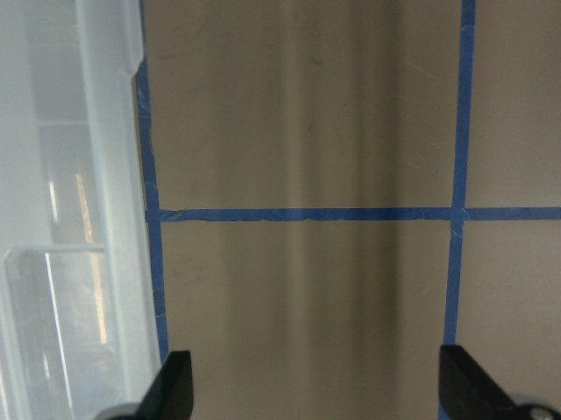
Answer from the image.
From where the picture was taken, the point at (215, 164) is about 316 millimetres away.
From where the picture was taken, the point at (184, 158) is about 316 millimetres away.
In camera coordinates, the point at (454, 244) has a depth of 322 millimetres.
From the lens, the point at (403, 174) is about 313 millimetres away.
